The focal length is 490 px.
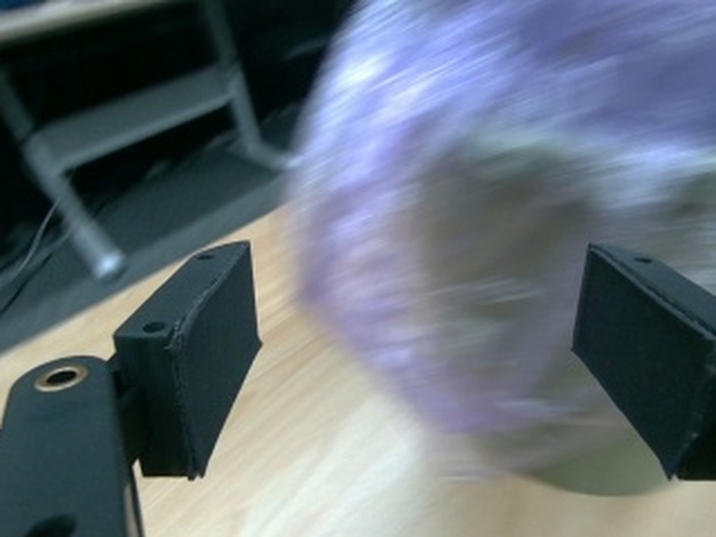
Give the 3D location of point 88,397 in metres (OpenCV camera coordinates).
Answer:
(-0.035, 0.017, 0.064)

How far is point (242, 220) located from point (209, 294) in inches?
66.58

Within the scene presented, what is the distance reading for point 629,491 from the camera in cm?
23.5

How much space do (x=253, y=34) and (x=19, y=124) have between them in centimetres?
96.6

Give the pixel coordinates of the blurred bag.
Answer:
(531, 224)

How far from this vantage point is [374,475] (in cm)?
26.6

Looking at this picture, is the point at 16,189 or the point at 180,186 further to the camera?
the point at 180,186

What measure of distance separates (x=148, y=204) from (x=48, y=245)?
36.3 cm

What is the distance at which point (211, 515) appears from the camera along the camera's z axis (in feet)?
0.857

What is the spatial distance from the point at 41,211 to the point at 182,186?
0.496 meters

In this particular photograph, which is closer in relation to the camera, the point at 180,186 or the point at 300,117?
the point at 180,186

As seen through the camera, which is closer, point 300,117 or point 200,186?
point 200,186

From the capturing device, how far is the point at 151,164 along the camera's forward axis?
207.5 cm

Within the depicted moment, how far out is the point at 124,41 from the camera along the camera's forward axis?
1.755m

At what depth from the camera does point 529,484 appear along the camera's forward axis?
0.815 feet

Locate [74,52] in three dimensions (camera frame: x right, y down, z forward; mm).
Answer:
(-959, -734, 1679)

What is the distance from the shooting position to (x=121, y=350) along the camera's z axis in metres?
0.071

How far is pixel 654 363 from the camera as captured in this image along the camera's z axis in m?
0.075
